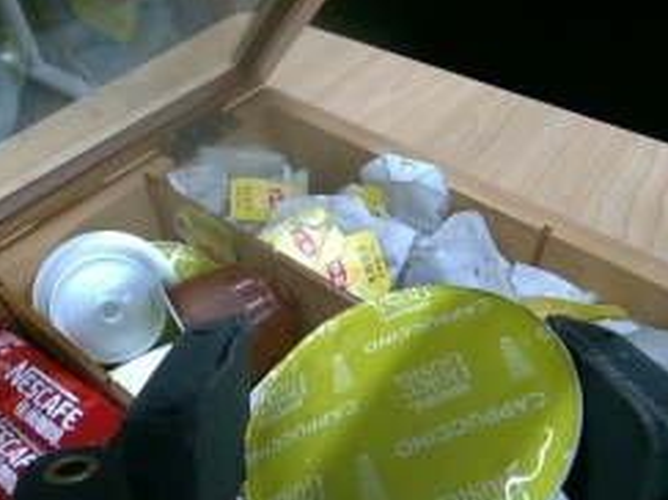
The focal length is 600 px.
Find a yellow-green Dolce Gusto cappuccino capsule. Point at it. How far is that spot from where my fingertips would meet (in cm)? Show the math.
Where the fingertips would meet: pixel (386, 366), depth ≈ 11.4 cm
Yellow-green Dolce Gusto cappuccino capsule: pixel (419, 410), depth ≈ 7.5 cm
Ahead = object depth - fingertip depth = 7.5 - 11.4 = -3.9 cm
Right of the fingertips ≈ 0.1 cm
Down from the fingertips ≈ 0.3 cm
Straight-line distance = √(ahead² + right² + down²) = √((-3.9)² + 0.1² + 0.3²) = 3.9 cm
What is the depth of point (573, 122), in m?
0.383
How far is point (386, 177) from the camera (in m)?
0.237
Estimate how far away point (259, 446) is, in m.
0.080
